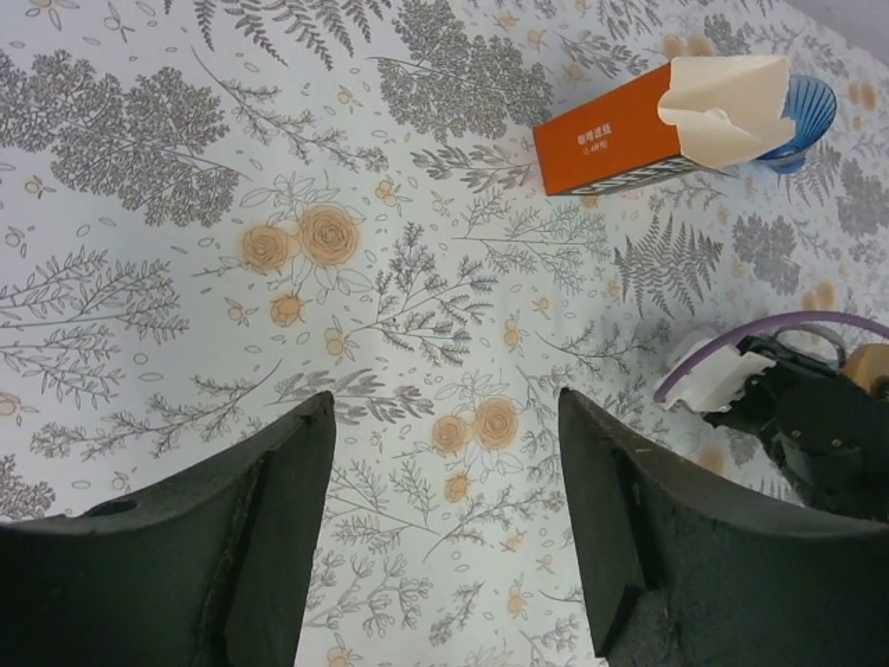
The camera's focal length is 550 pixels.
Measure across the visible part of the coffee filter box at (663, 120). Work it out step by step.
Real size ≈ 18.0 cm
Edges: (536, 150), (785, 93)
Apparent size = √((785 - 536)² + (150 - 93)²) = 255 px
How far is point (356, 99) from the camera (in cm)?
36.2
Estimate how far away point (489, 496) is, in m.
0.404
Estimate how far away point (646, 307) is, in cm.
49.4
